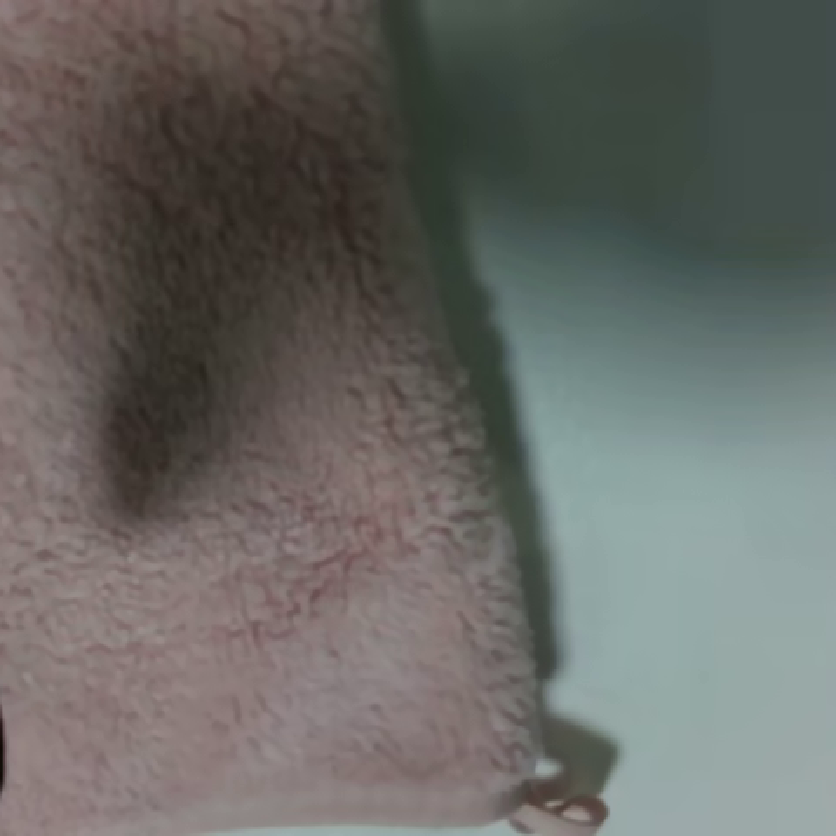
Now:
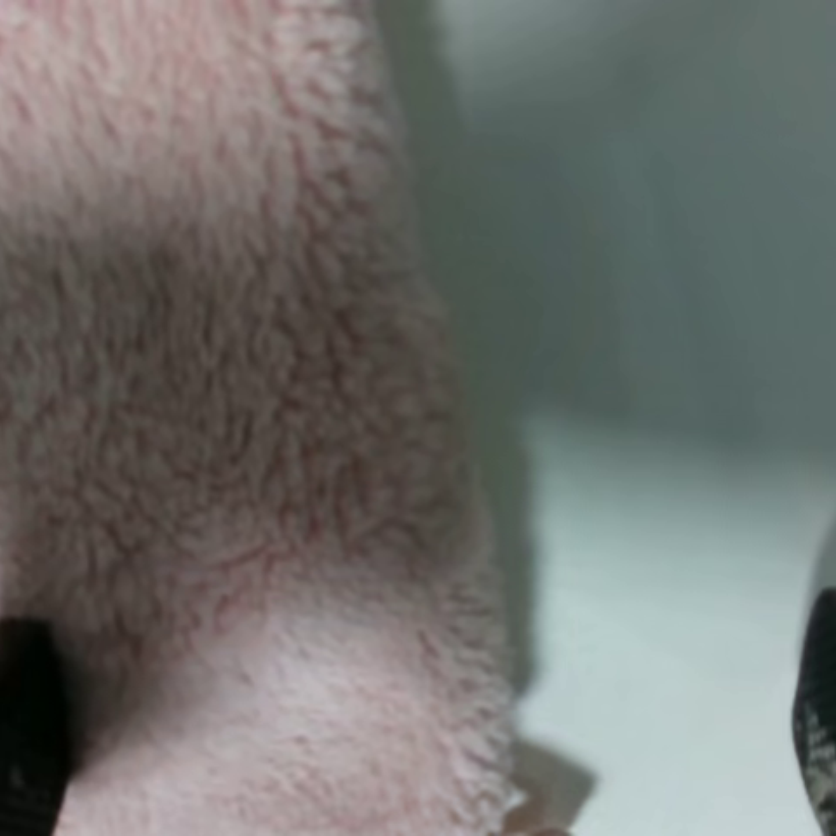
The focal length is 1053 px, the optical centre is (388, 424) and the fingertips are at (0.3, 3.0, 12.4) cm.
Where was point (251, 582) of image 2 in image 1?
[336, 576]
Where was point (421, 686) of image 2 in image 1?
[463, 656]
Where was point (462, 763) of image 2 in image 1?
[498, 718]
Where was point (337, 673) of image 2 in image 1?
[401, 649]
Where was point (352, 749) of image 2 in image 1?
[415, 712]
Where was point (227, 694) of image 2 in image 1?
[320, 668]
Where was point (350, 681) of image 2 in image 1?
[411, 656]
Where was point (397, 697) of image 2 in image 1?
[446, 666]
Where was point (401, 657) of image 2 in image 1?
[447, 633]
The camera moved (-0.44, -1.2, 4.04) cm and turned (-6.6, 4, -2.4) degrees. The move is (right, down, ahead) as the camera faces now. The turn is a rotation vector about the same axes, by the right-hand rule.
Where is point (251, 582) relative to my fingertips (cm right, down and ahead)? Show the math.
Match in image 1: (336, 576)
Lens distortion: small
With the camera's turn undone = (336, 576) rotated by (6.6, -4, 2.4) degrees = (259, 450)
Parallax in y = 450 - 582 = -132 px
Pixels from centre = 450 - 424 = 26 px
Depth = (focal length * move down - pixels from centre * move ahead) / parallax = (1053 * (-1.2) - 26 * 4.04) / (-132) = (-1263.6 - 105.04) / (-132) = -1368.64 / (-132) = 10.4 cm
Right of the camera = (x - centre x) * depth / focal length = (251 - 388) * 10.4 / 1053 = -1.4 cm
Down from the camera = (y - centre y) * depth / focal length = (582 - 424) * 10.4 / 1053 = 1.6 cm
From the fingertips = (right, down, depth) - fingertips = (-1.4, 1.6, 10.4) - (0.3, 3.0, 12.4) = (-1.7, -1.4, -2.0) cm
Between the fingers? no
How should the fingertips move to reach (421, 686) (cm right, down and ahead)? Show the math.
Match in image 1: (463, 656)
Lens distortion: small
With the camera's turn undone = (463, 656) rotated by (6.6, -4, 2.4) degrees = (382, 532)
Parallax in y = 532 - 686 = -154 px
Pixels from centre = 532 - 424 = 108 px
Depth = (focal length * move down - pixels from centre * move ahead) / parallax = (1053 * (-1.2) - 108 * 4.04) / (-154) = (-1263.6 - 436.32) / (-154) = -1699.92 / (-154) = 11.0 cm
Right of the camera = (x - centre x) * depth / focal length = (421 - 388) * 11.0 / 1053 = 0.3 cm
Down from the camera = (y - centre y) * depth / focal length = (686 - 424) * 11.0 / 1053 = 2.7 cm
From the fingertips = (right, down, depth) - fingertips = (0.3, 2.7, 11.0) - (0.3, 3.0, 12.4) = (0.0, -0.3, -1.4) cm
Between the fingers? yes
